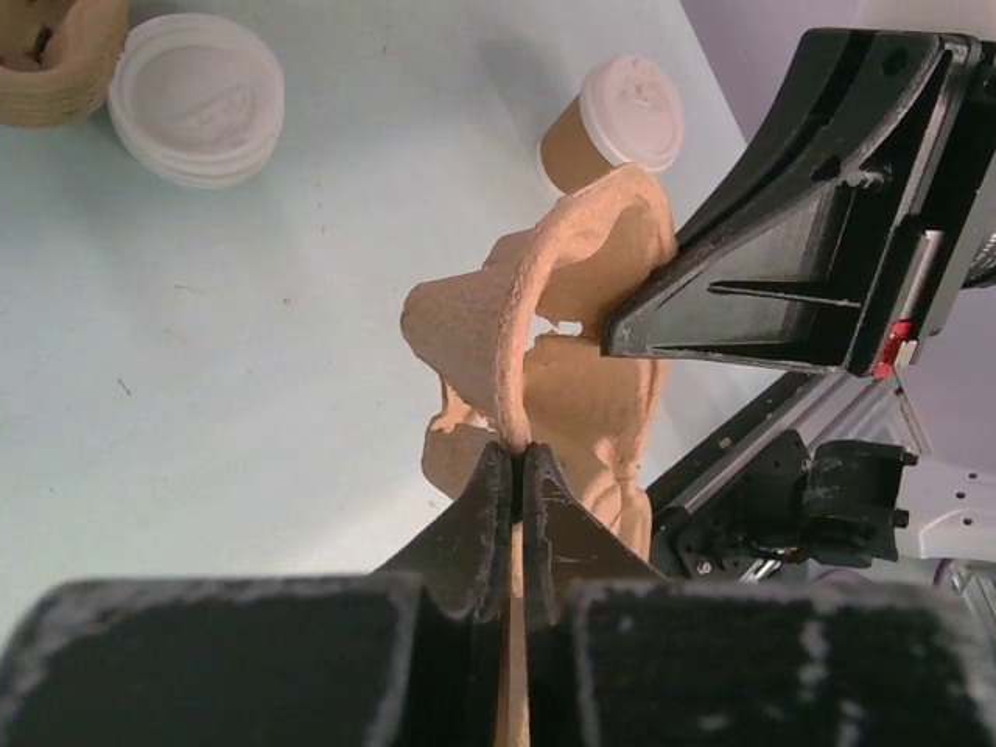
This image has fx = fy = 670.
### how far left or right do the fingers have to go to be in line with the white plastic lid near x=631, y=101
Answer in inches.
Right 3.1 inches.

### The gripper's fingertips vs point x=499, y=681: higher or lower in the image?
Higher.

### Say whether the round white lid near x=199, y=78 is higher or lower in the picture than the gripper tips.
Higher.

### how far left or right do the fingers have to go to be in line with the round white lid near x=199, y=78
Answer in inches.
Left 7.4 inches.

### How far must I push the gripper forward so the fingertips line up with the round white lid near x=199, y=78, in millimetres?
~300 millimetres.

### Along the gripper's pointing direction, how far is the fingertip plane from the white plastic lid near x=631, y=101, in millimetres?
~376 millimetres.

